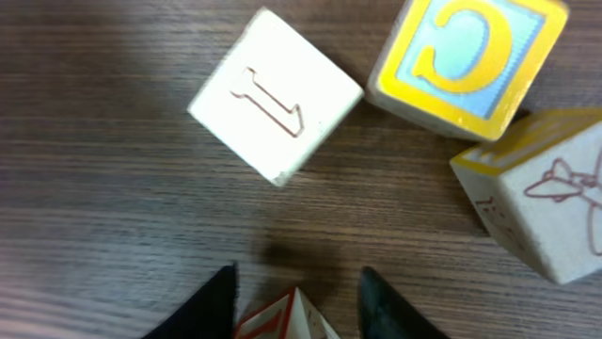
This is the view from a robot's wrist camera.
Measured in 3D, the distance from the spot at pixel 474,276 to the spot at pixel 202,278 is 9.4 cm.
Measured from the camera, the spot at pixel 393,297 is 7.1 cm away.
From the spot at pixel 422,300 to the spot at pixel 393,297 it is 4.0 cm.
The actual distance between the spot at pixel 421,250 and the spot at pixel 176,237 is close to 8.6 cm.
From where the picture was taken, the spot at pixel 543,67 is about 8.8 cm away.
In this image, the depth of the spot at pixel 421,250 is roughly 10.1 cm.
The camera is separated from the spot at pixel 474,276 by 10.0 cm.
